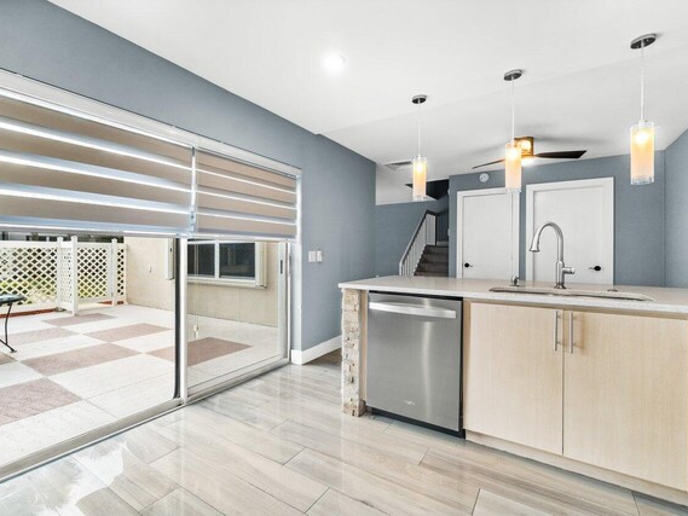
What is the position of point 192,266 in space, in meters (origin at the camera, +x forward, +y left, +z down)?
(2.78, 1.27, 0.07)

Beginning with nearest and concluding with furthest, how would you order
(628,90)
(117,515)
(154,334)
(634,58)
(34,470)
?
(117,515) → (34,470) → (634,58) → (628,90) → (154,334)

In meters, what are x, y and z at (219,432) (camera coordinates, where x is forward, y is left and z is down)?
(2.21, 0.83, 1.15)

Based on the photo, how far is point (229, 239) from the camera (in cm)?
293

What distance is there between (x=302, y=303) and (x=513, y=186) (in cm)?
227

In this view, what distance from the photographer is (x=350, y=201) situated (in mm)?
4495

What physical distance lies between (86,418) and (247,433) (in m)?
1.18

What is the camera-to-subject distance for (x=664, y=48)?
2.26m

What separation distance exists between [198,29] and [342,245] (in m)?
2.76

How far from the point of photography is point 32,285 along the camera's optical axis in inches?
222

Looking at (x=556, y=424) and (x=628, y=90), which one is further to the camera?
(x=628, y=90)

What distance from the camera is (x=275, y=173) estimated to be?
334 centimetres

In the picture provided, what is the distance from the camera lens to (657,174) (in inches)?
180

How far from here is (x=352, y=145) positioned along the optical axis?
14.1ft

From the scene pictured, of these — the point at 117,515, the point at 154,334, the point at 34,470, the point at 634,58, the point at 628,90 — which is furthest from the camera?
the point at 154,334

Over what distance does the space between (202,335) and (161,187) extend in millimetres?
2976

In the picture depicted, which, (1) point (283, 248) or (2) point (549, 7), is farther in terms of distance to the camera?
(1) point (283, 248)

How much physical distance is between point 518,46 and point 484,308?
1690 millimetres

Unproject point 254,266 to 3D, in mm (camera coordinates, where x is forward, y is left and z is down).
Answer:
(5001, 1342, 127)

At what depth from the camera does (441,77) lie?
2612 mm

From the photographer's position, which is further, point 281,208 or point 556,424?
point 281,208

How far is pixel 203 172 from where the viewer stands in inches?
103

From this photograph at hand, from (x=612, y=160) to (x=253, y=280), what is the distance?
528 cm
